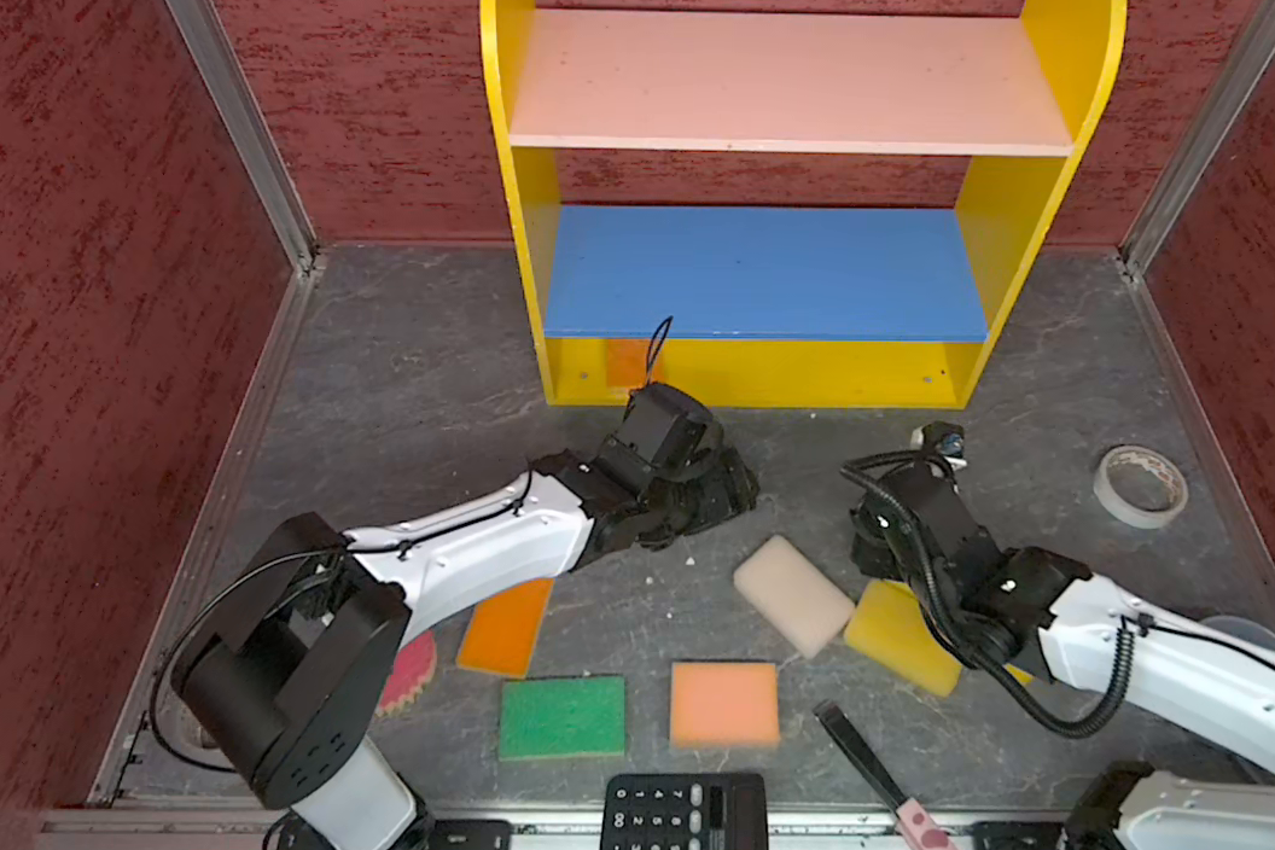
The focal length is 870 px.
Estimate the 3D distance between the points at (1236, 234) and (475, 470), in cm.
96.1
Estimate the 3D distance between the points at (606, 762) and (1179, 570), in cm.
63.6
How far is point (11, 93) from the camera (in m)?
0.733
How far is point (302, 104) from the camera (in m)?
1.095
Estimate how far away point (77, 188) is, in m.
0.807
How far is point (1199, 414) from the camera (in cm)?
113.3
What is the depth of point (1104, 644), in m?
0.553
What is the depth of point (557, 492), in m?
0.625
